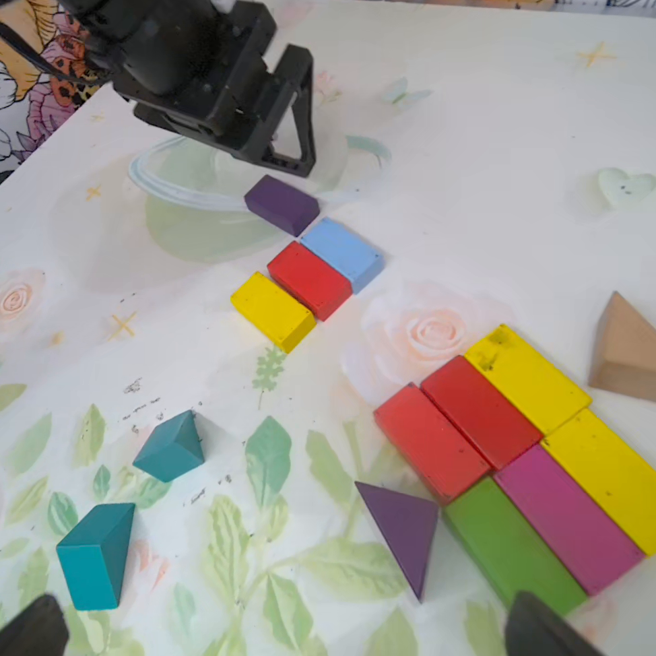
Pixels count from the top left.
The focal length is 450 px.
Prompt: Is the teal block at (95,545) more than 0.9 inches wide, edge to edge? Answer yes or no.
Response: yes

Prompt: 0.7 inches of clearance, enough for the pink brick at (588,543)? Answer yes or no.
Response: no

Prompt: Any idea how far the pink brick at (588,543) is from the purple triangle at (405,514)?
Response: Straight line: 3.2 inches.

